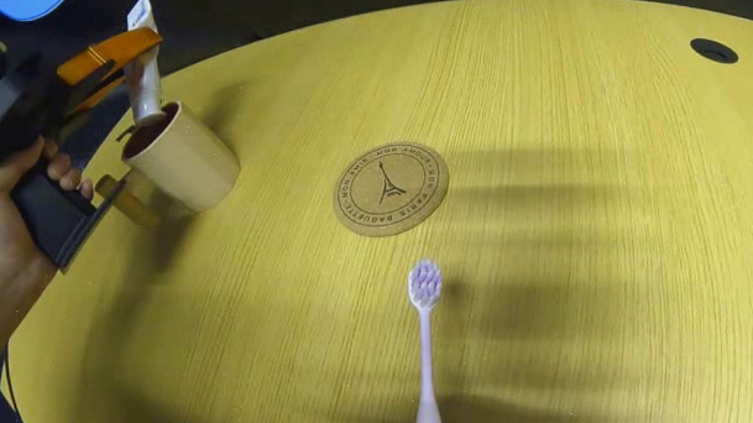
depth to the coaster at x=391, y=188: 301 millimetres
the coaster at x=391, y=188 width (real): 96 millimetres
